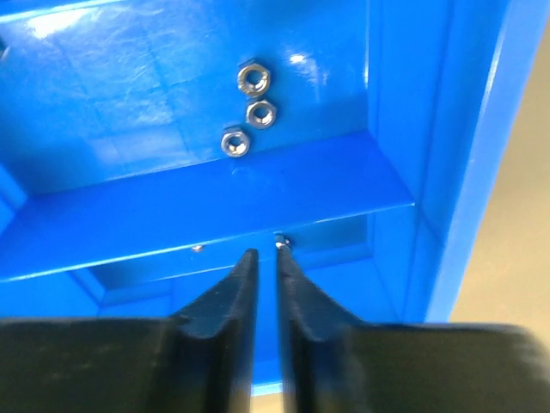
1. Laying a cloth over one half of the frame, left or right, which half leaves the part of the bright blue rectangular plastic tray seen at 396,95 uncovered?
left
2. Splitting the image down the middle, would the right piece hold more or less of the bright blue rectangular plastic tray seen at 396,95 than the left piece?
more
